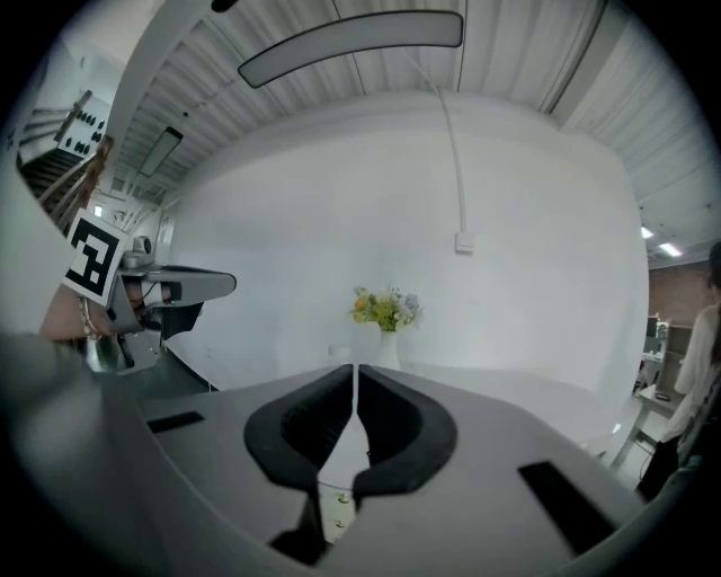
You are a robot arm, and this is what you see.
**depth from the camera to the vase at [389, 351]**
520 millimetres.

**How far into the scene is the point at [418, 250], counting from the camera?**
775 millimetres.

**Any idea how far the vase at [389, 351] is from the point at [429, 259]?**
470 millimetres.

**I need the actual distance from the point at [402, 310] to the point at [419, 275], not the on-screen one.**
369 millimetres.

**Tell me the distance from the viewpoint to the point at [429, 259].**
761 millimetres.

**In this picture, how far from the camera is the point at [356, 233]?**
852 millimetres.

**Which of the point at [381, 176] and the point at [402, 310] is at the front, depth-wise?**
The point at [402, 310].

